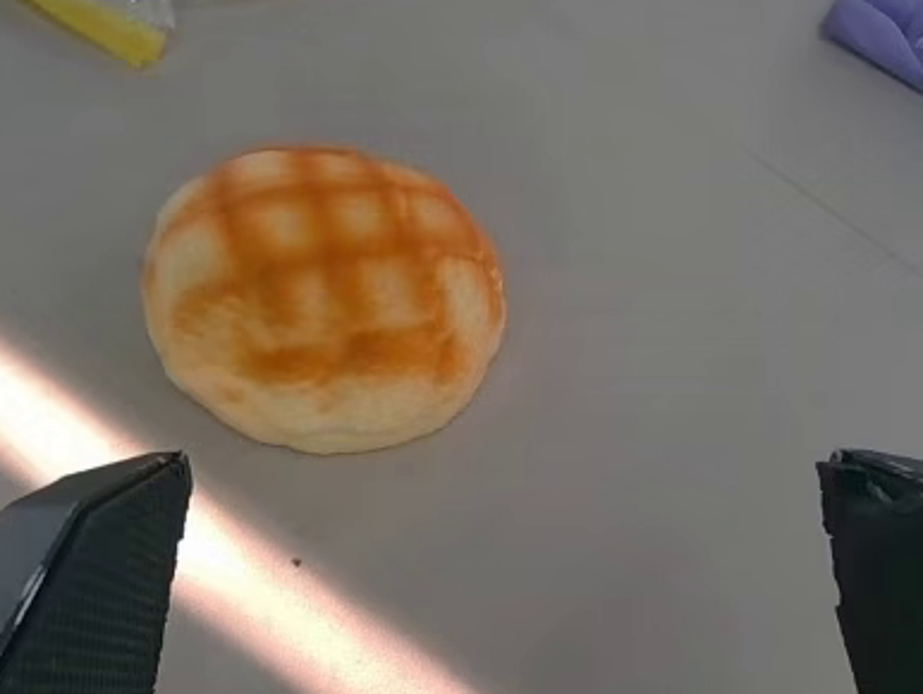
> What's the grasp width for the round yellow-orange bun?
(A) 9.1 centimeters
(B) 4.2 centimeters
A
